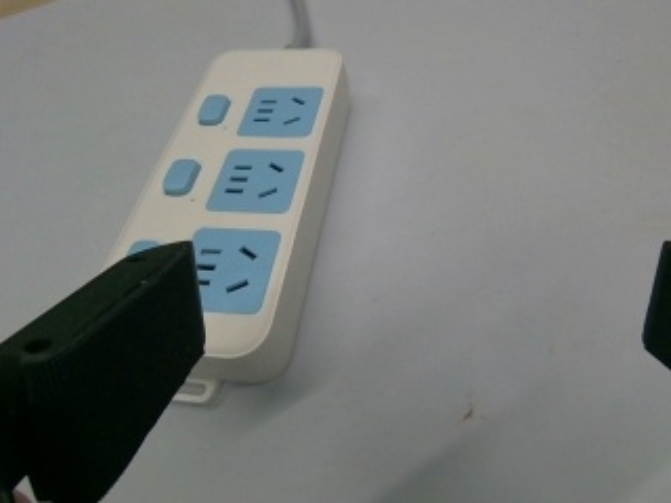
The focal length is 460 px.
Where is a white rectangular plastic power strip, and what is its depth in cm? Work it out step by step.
Pixel: (250, 200)
Opposite edges: (142, 199), (317, 240)
Size in pixels = √((317 - 142)² + (240 - 199)²) = 180 px
Physical size ≈ 7.3 cm
Depth = focal length × physical size / size in pixels = 460 × 7.3 / 180 = 18.7 cm
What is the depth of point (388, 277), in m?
0.190
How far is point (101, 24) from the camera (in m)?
0.322
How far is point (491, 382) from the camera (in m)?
0.164
